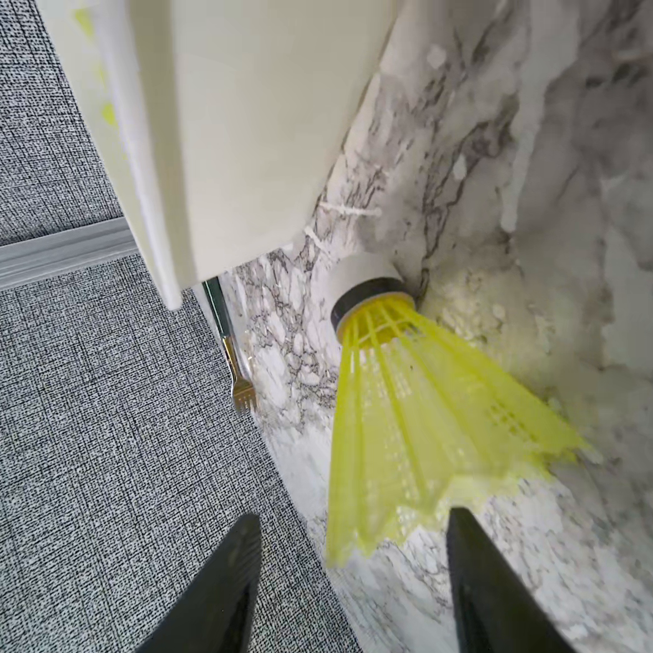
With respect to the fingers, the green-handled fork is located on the left.
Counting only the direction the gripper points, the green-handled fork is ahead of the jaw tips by twenty-nine centimetres.
